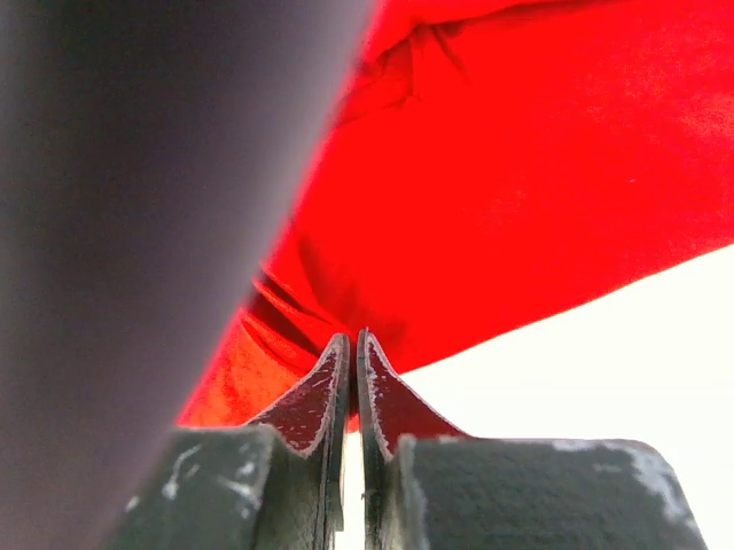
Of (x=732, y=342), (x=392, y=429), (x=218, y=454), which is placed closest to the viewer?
(x=218, y=454)

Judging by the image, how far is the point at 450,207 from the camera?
0.20 metres

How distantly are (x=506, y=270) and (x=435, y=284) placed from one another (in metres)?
0.03

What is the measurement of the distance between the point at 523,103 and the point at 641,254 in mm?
80

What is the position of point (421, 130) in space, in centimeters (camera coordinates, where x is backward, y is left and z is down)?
(-20.1, -2.4, -6.7)

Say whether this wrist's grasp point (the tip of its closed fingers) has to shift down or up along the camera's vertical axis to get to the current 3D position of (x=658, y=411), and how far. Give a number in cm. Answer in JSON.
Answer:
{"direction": "down", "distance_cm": 3.4}

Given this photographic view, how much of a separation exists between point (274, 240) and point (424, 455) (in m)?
0.19

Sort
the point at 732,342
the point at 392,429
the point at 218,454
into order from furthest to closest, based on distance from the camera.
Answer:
the point at 732,342 > the point at 392,429 > the point at 218,454

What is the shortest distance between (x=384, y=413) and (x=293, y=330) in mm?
132

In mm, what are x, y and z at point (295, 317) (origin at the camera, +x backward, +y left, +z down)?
(-208, 33, 18)

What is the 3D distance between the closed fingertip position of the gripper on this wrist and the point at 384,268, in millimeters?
59

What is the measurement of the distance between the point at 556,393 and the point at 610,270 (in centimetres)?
5.6

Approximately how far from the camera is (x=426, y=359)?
0.20 metres

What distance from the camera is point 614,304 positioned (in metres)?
0.19

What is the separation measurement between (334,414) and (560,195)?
0.15m

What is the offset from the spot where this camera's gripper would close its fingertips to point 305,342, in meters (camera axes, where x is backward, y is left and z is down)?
(-0.057, 0.024, 0.009)

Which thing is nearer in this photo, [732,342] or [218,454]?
[218,454]

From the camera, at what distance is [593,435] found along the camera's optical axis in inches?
7.26

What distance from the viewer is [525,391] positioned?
19.0 centimetres

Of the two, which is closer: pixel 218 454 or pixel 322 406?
pixel 218 454

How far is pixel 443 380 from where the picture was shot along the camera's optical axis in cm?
19.6

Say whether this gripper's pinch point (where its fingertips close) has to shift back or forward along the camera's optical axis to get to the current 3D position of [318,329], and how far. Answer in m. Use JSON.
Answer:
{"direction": "forward", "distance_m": 0.056}

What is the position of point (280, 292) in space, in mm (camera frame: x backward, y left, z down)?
(-210, 40, 6)

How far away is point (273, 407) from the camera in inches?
3.31

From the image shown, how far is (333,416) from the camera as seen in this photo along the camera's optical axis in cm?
8.1

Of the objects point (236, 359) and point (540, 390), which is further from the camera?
point (236, 359)

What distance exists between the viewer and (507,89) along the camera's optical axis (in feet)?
0.63
